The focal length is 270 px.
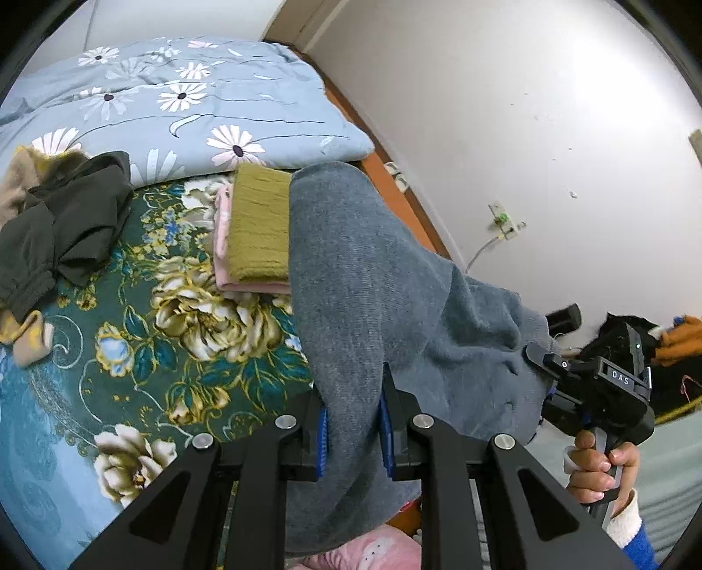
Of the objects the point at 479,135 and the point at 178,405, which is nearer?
the point at 178,405

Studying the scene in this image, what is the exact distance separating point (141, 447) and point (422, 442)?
42.6 centimetres

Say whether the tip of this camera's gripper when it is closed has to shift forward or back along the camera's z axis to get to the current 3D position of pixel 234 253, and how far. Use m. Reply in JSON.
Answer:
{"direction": "forward", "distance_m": 0.236}

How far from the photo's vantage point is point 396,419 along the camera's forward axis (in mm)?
80

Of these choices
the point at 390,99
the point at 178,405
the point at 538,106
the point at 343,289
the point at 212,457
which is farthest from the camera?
the point at 390,99

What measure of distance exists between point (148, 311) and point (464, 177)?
5.701ft

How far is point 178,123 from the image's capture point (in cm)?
41.2

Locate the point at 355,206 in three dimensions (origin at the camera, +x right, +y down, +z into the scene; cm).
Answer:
(0.2, -4.1, 11.4)

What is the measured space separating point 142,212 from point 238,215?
20.7cm

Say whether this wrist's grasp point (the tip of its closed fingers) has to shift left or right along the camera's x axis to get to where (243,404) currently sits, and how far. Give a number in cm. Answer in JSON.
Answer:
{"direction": "left", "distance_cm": 17.1}

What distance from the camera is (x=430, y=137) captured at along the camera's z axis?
1540mm

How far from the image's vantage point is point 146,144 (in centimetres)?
34.7

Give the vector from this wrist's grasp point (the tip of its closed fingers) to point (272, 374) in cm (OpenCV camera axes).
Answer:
(-13.2, 9.3, 29.9)

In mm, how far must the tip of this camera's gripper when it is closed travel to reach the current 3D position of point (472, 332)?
101

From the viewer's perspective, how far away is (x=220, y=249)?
0.382 m

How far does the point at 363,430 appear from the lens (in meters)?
0.091

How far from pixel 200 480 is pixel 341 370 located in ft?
0.197

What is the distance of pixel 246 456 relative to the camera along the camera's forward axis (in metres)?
0.061

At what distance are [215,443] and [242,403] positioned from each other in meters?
0.368

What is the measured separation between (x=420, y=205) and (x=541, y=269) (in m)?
0.934

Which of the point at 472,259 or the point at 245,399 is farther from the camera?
the point at 472,259

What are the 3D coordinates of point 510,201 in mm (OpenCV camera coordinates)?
(946, -576, 1311)

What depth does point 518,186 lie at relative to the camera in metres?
1.240

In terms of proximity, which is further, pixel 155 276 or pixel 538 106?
pixel 538 106

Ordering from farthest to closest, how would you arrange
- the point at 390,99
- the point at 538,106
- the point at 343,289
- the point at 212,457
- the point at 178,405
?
the point at 390,99 → the point at 538,106 → the point at 178,405 → the point at 343,289 → the point at 212,457

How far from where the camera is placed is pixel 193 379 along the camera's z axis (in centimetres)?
35.3

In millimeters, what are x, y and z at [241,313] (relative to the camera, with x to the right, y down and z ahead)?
(-183, 24, 427)
